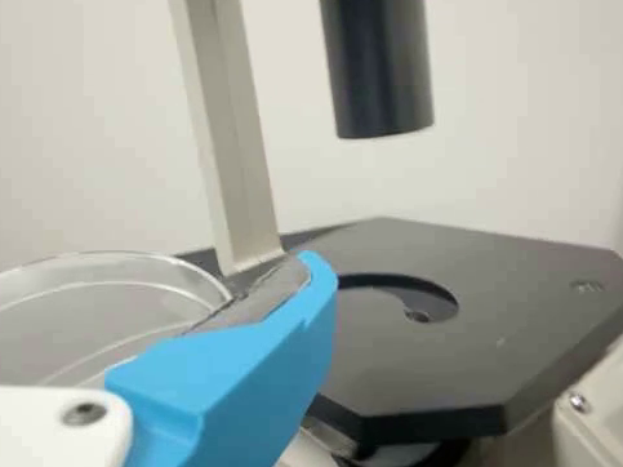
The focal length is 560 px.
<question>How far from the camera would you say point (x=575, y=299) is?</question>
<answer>25.0 centimeters</answer>
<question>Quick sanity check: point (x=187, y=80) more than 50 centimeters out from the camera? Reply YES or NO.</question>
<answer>NO</answer>
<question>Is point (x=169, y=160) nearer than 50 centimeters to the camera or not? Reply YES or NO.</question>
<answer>NO</answer>
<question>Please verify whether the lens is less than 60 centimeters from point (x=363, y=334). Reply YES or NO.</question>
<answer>YES</answer>
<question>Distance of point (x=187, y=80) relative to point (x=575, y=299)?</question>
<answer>25.3 centimeters</answer>
